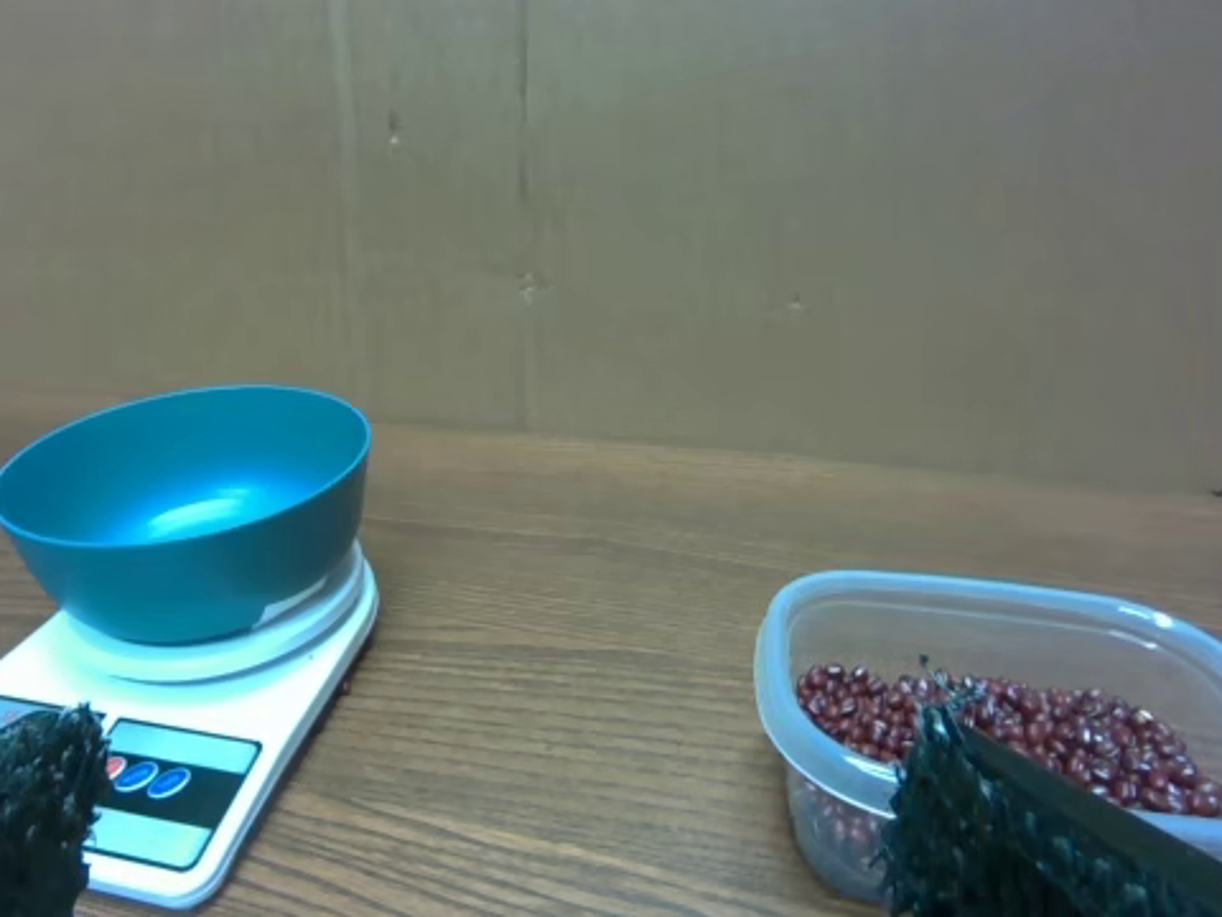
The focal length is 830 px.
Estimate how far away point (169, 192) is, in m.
0.665
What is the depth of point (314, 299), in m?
0.667
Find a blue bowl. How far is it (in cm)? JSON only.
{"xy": [176, 510], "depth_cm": 45.0}
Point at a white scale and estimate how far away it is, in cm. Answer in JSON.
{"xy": [212, 709], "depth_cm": 34.1}
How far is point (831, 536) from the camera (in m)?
0.500
